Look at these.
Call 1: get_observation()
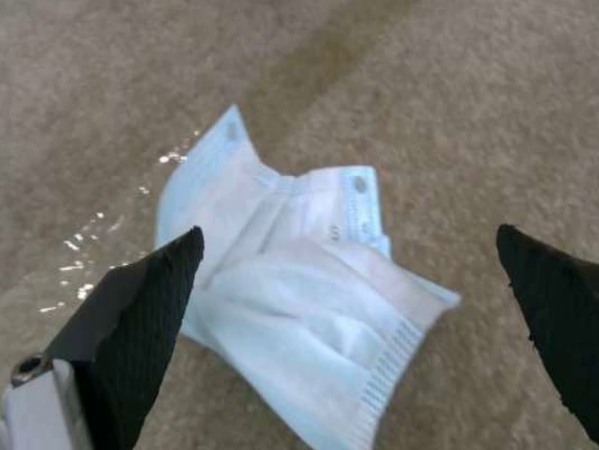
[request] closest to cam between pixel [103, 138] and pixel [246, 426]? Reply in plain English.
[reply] Going with pixel [246, 426].
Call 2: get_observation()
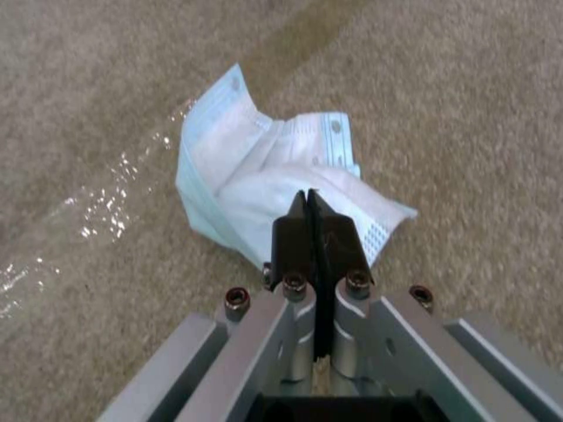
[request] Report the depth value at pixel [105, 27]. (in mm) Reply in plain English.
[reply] 252 mm, roughly.
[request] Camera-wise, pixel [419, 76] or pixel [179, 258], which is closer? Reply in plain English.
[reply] Pixel [179, 258], by the look of it.
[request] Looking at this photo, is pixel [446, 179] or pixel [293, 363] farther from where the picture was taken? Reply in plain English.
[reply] That would be pixel [446, 179].
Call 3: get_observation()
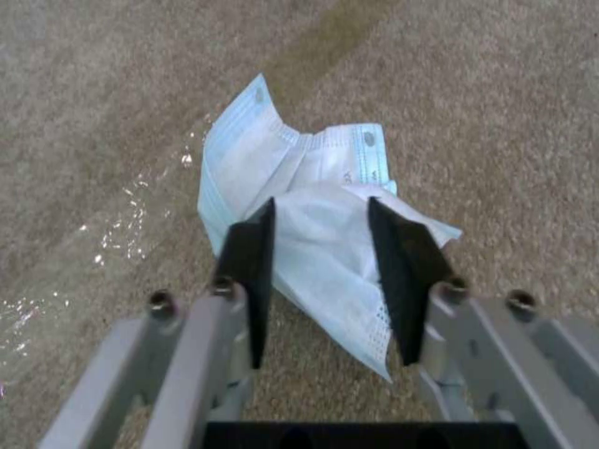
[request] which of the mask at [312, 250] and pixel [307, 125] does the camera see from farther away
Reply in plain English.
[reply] Pixel [307, 125], by depth.
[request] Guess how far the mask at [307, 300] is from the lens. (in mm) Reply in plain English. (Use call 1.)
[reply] Its depth is about 137 mm.
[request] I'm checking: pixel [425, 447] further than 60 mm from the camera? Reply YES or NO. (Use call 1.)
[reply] YES.
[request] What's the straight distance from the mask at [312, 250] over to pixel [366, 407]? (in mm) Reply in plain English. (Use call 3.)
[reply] I'd say 55 mm.
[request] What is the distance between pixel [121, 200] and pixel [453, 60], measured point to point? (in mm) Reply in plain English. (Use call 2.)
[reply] My estimate is 255 mm.
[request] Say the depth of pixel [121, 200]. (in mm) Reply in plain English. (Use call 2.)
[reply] That's 173 mm.
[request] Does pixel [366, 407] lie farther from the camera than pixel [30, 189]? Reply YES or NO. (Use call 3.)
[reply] NO.
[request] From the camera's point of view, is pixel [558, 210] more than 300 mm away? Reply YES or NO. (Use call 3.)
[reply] NO.
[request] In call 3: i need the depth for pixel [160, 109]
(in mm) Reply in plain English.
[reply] Estimated at 211 mm.
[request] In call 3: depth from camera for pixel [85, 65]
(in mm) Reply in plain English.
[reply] It's 235 mm away.
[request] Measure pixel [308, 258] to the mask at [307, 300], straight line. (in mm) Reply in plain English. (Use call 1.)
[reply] 13 mm or so.
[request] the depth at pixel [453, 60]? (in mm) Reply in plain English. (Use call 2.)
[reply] The camera is 229 mm from pixel [453, 60].
